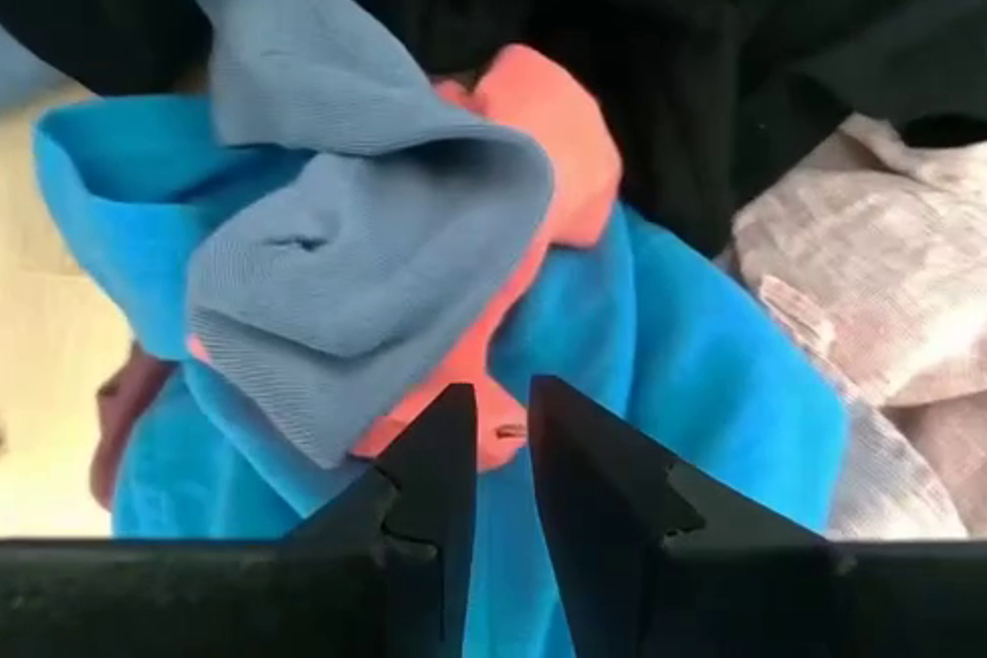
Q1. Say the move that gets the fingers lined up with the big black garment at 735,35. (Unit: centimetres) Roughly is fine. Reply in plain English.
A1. 7 centimetres right and 6 centimetres up to line up with the big black garment at 735,35.

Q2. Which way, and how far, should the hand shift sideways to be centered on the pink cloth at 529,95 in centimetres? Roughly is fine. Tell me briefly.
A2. 1 centimetre right or so.

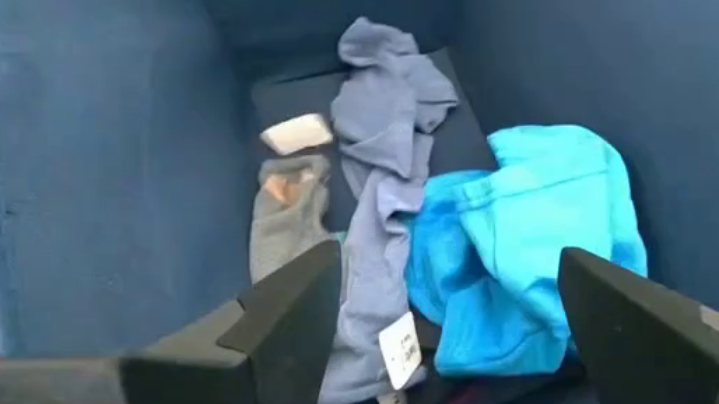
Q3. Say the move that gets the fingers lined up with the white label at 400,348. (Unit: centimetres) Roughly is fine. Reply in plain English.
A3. 2 centimetres left and 13 centimetres down to line up with the white label at 400,348.

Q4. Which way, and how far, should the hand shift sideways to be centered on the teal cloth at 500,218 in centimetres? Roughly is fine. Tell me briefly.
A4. 4 centimetres right or so.

